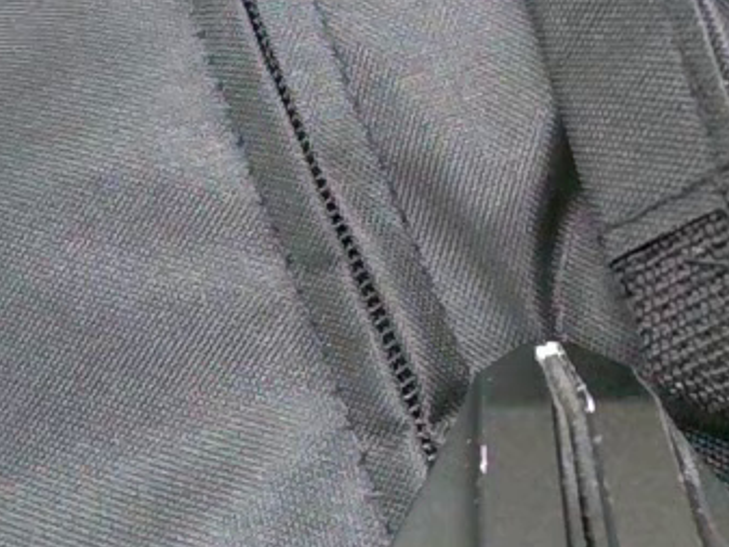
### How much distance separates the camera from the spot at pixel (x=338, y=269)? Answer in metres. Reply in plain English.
That's 0.103 metres.

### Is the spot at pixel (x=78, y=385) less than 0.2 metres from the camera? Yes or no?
yes

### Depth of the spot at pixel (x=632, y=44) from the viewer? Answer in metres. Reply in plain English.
About 0.091 metres from the camera.

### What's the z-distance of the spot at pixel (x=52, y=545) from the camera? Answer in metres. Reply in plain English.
0.103 metres or so.

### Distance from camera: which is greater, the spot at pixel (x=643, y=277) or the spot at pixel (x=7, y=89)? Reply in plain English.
The spot at pixel (x=7, y=89), by depth.

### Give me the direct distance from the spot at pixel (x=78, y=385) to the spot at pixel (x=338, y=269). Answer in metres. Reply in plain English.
Looks like 0.037 metres.

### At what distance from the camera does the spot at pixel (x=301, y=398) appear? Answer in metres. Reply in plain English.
Looks like 0.103 metres.

